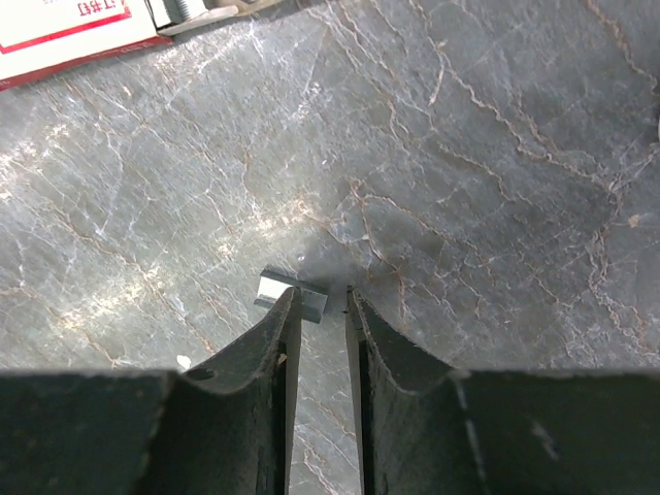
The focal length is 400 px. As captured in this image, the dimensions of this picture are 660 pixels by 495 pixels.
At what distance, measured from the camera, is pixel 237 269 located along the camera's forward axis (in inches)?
6.16

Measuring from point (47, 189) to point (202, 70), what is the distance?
3.20 inches

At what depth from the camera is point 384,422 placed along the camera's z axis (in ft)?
0.212

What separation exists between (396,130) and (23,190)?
14.6cm

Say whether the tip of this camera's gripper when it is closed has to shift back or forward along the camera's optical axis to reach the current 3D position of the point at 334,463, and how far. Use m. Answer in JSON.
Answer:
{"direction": "forward", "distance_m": 0.041}

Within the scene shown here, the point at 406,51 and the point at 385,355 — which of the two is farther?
the point at 406,51

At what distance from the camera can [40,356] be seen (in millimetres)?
193

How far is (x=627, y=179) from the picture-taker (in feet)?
0.400

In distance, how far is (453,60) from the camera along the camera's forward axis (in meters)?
0.117

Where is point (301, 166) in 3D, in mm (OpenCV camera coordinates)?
(-9, -28, 136)

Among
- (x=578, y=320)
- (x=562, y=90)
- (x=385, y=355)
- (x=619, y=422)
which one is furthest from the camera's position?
(x=578, y=320)

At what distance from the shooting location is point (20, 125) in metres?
0.147

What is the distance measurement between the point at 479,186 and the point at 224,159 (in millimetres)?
86

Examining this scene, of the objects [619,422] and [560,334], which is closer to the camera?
[619,422]

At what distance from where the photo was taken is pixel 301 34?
0.120 m

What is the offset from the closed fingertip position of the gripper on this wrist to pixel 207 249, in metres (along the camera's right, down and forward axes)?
(-0.044, -0.018, 0.005)

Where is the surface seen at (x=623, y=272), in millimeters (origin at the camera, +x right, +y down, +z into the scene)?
(99, 8, 133)

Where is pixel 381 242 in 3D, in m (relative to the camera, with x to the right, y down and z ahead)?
(0.019, -0.002, 0.143)

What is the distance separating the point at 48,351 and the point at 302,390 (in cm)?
12.4

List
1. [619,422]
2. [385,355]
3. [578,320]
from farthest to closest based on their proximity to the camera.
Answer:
1. [578,320]
2. [385,355]
3. [619,422]

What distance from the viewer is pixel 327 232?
144 mm

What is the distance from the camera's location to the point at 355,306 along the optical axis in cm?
12.4

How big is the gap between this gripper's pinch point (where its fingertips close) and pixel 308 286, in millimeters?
8

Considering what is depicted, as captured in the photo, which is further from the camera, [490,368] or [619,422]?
[490,368]

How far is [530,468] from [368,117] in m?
0.113

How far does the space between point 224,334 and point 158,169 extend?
7.2cm

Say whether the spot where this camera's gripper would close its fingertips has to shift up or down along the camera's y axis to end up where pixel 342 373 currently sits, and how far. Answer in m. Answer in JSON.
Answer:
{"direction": "down", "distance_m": 0.034}
